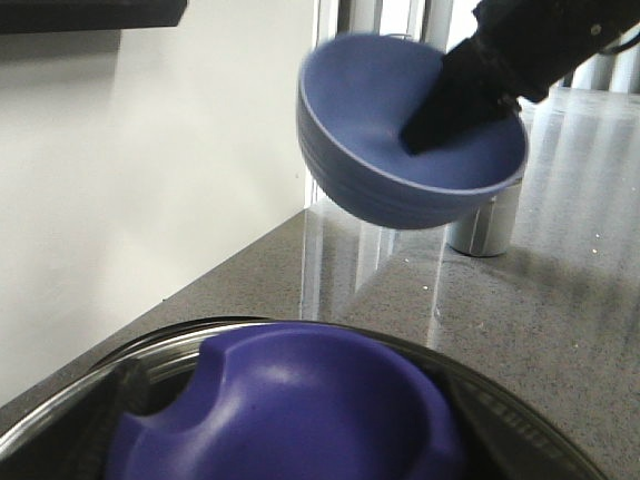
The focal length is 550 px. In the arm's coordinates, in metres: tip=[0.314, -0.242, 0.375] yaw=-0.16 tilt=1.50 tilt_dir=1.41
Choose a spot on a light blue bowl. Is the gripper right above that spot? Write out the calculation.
Light blue bowl: at (364, 84)
Going straight down, the gripper lands at: (282, 400)
Error right in the image ≈ 0.061 m
Error up in the image ≈ 0.312 m
Image right, in the arm's axes = (cos(yaw), sin(yaw)) = (cos(-0.16), sin(-0.16)) = (0.987, -0.159)
Image up, in the arm's axes = (-sin(yaw), cos(yaw)) = (0.159, 0.987)
Move = error right · image right + error up · image up = 0.061 · (0.987, -0.159) + 0.312 · (0.159, 0.987) = (0.110, 0.298) m
Target = tip + move = (0.314, -0.242) + (0.110, 0.298) = (0.424, 0.056) m
Distance to move = √(0.110² + 0.298²) = 0.318 m
Lined up (within 0.02 m)? 0.318 ≥ 0.02, so no
